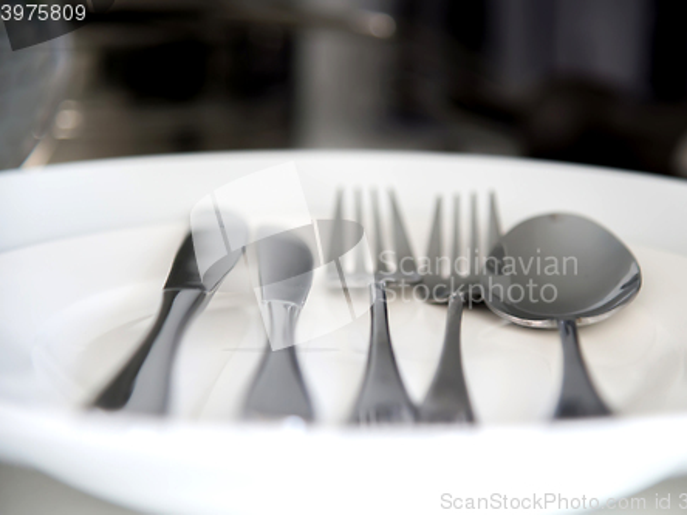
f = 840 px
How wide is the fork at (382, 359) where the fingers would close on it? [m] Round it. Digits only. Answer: 0.02
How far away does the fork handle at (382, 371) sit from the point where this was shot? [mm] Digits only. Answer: 217
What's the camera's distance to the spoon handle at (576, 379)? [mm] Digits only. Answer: 215
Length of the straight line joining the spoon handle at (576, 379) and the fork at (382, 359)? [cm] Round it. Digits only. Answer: 5
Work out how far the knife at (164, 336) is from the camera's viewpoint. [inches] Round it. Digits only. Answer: 9
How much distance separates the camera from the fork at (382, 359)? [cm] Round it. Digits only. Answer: 22
